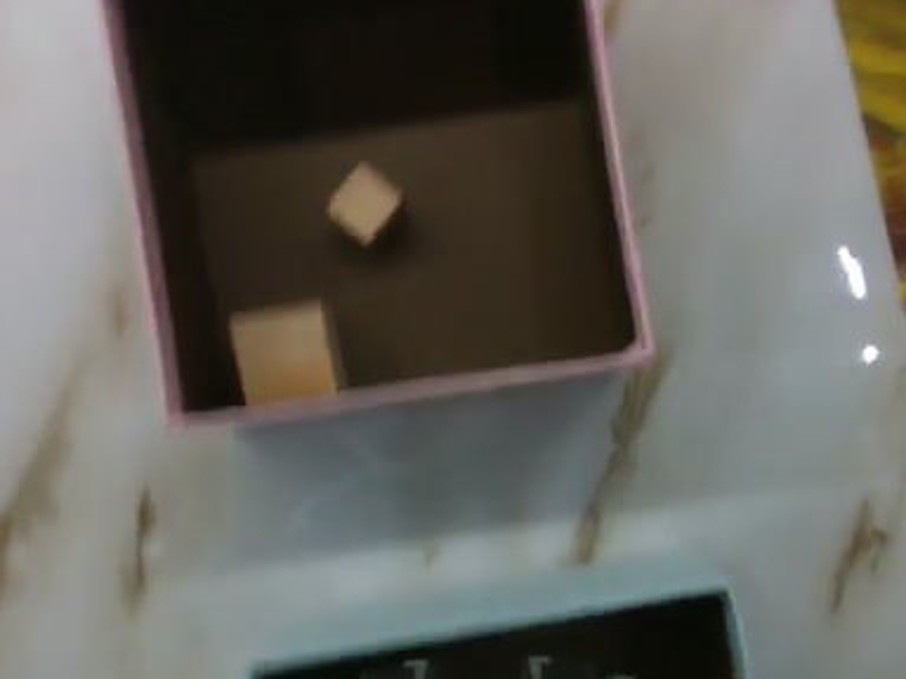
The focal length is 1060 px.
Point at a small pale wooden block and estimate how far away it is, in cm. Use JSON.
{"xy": [284, 335], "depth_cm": 34.7}
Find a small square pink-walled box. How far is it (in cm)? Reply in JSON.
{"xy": [298, 74], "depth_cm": 37.7}
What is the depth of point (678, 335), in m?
0.379
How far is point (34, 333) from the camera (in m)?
0.379
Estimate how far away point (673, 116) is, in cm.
38.0
